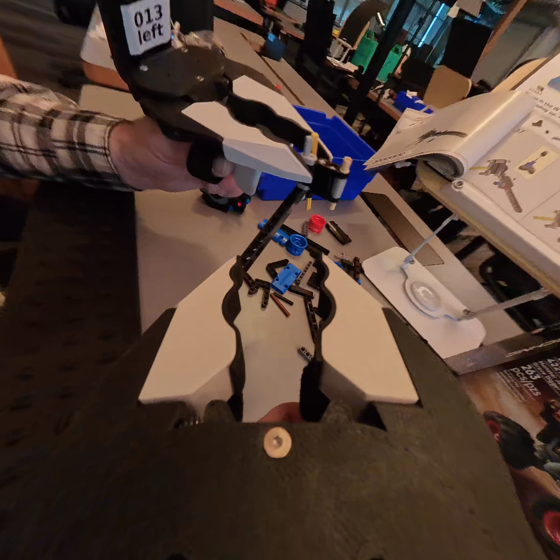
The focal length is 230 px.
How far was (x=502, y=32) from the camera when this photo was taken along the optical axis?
463.0 centimetres

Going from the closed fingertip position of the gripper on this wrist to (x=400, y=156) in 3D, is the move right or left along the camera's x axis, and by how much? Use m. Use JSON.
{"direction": "right", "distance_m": 0.174}

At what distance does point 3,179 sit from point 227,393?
2.113 ft

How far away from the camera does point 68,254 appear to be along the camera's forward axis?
0.241 meters

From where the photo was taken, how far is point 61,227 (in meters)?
0.256

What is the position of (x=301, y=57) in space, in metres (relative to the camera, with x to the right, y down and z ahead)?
(0.215, -2.207, 2.329)

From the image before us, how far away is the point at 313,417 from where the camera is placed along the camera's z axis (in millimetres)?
240

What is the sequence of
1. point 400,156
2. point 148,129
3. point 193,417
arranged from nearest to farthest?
1. point 193,417
2. point 148,129
3. point 400,156

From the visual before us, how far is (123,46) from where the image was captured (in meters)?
0.170

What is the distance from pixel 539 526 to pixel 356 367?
36.6 cm

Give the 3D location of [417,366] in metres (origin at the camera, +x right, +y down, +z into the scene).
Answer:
(0.041, 0.026, 0.070)

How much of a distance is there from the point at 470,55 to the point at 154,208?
83.41 inches

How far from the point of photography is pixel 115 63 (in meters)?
0.189

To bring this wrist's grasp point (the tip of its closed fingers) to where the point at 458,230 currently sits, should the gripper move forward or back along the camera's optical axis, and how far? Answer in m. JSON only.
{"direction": "forward", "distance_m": 1.694}

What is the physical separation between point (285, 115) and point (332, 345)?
0.171m

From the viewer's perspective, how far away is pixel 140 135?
0.701 ft

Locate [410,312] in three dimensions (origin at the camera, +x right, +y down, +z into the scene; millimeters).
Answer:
(219, 54, 395)

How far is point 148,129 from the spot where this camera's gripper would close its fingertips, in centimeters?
17.4

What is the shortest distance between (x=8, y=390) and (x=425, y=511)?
25.7 cm

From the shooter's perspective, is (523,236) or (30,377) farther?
(523,236)

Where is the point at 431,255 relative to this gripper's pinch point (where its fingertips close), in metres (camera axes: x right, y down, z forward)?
(0.351, -0.043, 0.393)

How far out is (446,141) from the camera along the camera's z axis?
29.8 cm

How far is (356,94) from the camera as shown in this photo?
0.940 metres

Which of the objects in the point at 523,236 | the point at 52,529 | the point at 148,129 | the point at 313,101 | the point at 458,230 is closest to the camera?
the point at 52,529

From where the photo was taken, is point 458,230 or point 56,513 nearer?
point 56,513

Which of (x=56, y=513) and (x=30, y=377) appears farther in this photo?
(x=30, y=377)

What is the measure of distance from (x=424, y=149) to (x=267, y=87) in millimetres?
240
